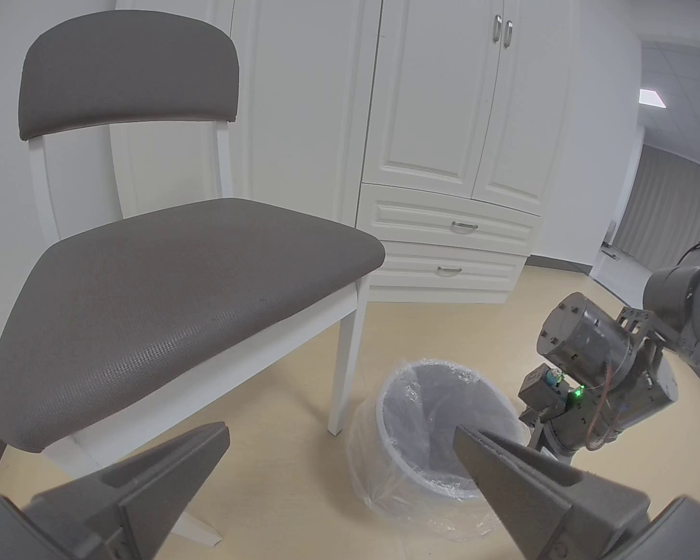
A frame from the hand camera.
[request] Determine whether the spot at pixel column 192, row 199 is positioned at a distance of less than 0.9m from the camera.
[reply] yes
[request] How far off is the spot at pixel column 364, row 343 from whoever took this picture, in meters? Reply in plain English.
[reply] It's 0.776m away.
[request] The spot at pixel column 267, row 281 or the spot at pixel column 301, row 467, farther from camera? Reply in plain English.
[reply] It's the spot at pixel column 301, row 467.
